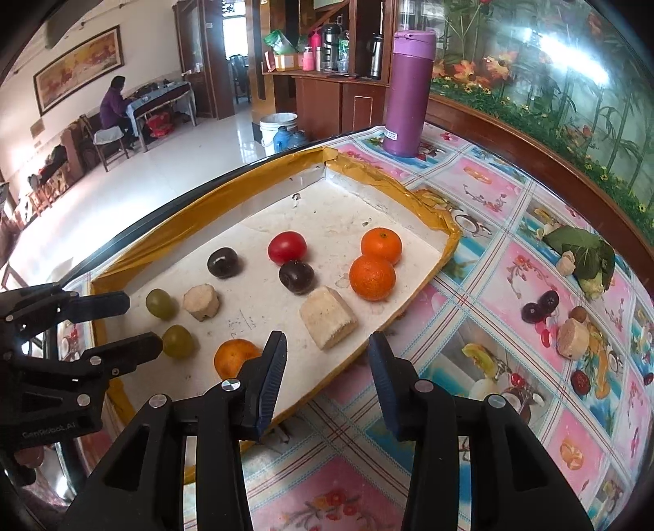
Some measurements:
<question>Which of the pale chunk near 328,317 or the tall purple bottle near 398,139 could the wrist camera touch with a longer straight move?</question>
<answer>the tall purple bottle</answer>
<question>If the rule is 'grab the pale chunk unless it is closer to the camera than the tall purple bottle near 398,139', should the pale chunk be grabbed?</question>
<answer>no</answer>
